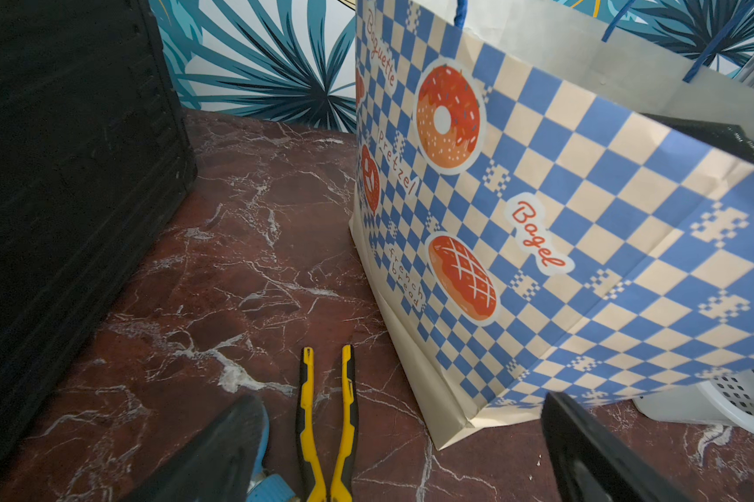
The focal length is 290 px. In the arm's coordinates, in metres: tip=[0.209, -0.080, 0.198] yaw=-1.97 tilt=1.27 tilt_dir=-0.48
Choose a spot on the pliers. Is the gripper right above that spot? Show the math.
Pliers: pixel (350, 413)
Spot straight below the gripper: (341, 490)
Error right in the image: about 0.001 m
Error up in the image: about 0.050 m
Image right, in the arm's axes = (cos(yaw), sin(yaw)) = (cos(-1.97), sin(-1.97)) = (-0.389, -0.921)
Image up, in the arm's axes = (-sin(yaw), cos(yaw)) = (0.921, -0.389)
Move = error right * image right + error up * image up = 0.001 * (-0.389, -0.921) + 0.050 * (0.921, -0.389) = (0.046, -0.020) m
Goal = tip + move = (0.209, -0.080) + (0.046, -0.020) = (0.255, -0.100) m
Distance to move = sqrt(0.046^2 + (-0.020)^2) = 0.050 m
Lined up (within 0.02 m)? 0.050 >= 0.02, so no
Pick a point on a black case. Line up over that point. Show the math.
Black case: pixel (73, 158)
Spot straight below the gripper: (341, 490)
Error right in the image: about -0.232 m
Error up in the image: about 0.162 m
Image right, in the arm's axes = (cos(yaw), sin(yaw)) = (cos(-1.97), sin(-1.97)) = (-0.389, -0.921)
Image up, in the arm's axes = (-sin(yaw), cos(yaw)) = (0.921, -0.389)
Move = error right * image right + error up * image up = -0.232 * (-0.389, -0.921) + 0.162 * (0.921, -0.389) = (0.239, 0.151) m
Goal = tip + move = (0.209, -0.080) + (0.239, 0.151) = (0.448, 0.071) m
Distance to move = sqrt(0.239^2 + 0.151^2) = 0.283 m
Already lined up (within 0.02 m)? 0.283 >= 0.02, so no
